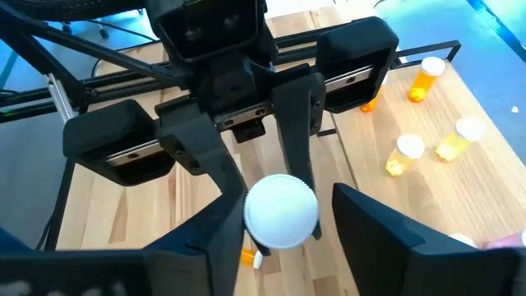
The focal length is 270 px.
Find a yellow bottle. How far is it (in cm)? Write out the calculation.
Position in the image: (433, 64)
Edges: (415, 101), (437, 57)
Size in pixels = sqrt((437 - 415)^2 + (101 - 57)^2) = 49 px
Actual size: about 6.2 cm
Distance from the camera = focal length * actual size / size in pixels = 270 * 6.2 / 49 = 34.2 cm
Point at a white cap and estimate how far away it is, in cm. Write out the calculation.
Position in the image: (280, 213)
Edges: (281, 174), (281, 248)
Size in pixels = 248 - 174 = 74 px
Actual size: about 2.5 cm
Distance from the camera = focal length * actual size / size in pixels = 270 * 2.5 / 74 = 9.1 cm
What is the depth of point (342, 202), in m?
0.094
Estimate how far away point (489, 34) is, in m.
1.735
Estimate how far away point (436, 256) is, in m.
0.052
